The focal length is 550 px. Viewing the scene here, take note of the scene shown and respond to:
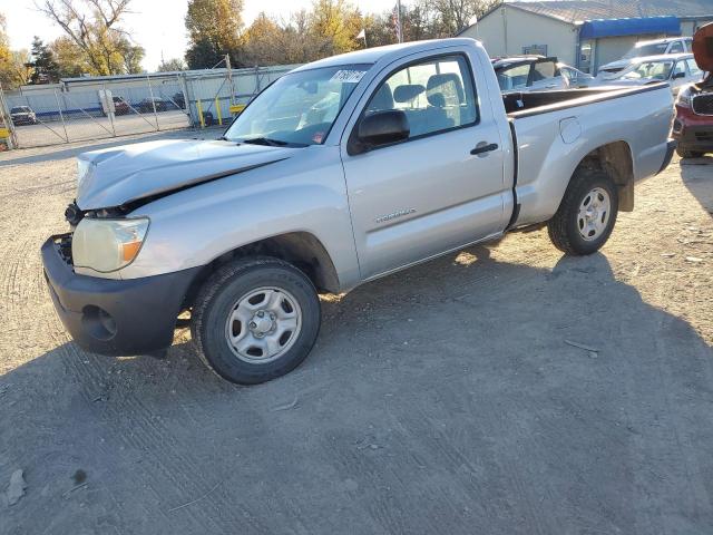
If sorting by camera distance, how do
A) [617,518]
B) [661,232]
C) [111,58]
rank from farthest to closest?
[111,58]
[661,232]
[617,518]

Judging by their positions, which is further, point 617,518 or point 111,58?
point 111,58

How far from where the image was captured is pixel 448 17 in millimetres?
54438

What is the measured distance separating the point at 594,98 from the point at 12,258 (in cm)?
644

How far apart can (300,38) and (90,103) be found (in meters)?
20.2

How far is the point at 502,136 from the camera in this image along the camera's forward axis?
415 cm

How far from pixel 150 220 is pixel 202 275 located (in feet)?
1.64

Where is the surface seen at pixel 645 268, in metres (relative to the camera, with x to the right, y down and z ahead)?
(2.52, 0.00, 4.83)

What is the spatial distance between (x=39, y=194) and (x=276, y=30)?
137ft

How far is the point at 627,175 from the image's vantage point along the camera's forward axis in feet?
16.9

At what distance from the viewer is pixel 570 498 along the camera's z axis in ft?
7.93

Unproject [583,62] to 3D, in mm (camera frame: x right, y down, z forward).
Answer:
(13790, -12434, 33750)

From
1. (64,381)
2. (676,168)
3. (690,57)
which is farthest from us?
(690,57)

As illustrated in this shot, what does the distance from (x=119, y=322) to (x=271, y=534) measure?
1.40m

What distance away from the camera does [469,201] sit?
13.5 ft

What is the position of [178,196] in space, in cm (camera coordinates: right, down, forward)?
(-98, -39, 305)

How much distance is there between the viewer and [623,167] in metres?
5.17

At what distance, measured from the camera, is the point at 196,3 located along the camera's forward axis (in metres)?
51.8

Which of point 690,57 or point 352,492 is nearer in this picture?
point 352,492

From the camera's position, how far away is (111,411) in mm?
3324

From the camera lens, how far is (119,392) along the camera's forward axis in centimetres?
352

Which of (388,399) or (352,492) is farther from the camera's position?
(388,399)

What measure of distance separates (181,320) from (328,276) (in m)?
0.99
